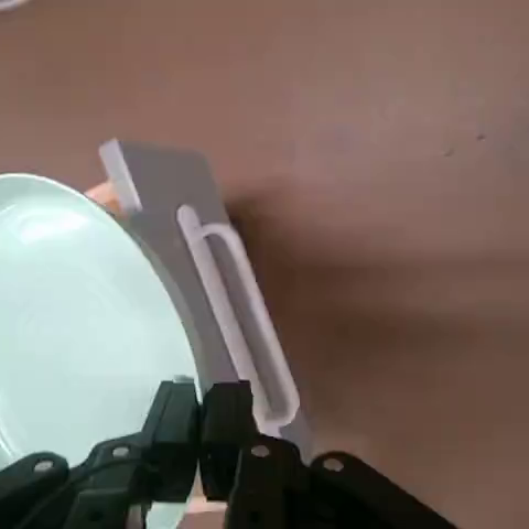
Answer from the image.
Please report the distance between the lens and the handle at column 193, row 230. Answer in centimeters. ~32.7 centimeters
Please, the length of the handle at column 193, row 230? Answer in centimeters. ~16.5 centimeters
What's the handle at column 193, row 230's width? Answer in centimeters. ~3.8 centimeters
